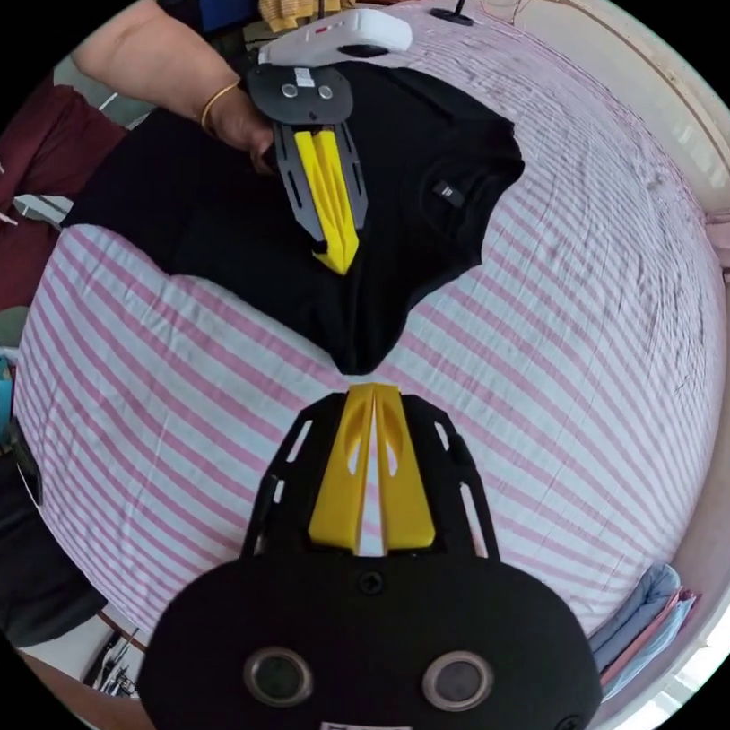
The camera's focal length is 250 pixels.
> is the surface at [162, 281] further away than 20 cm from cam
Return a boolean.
True
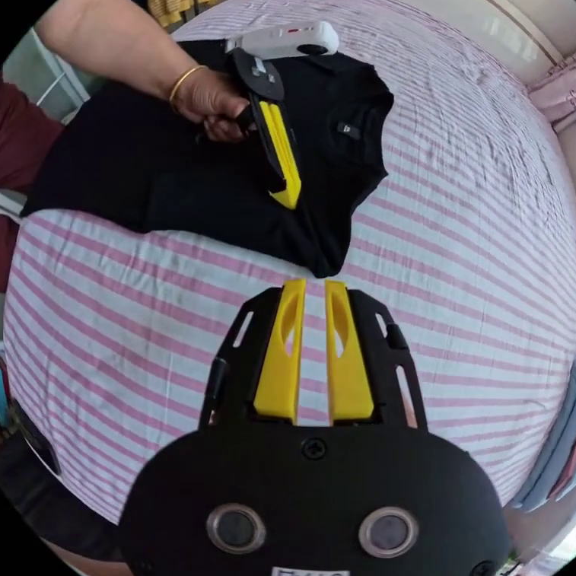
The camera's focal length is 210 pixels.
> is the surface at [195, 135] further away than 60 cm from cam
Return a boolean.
False
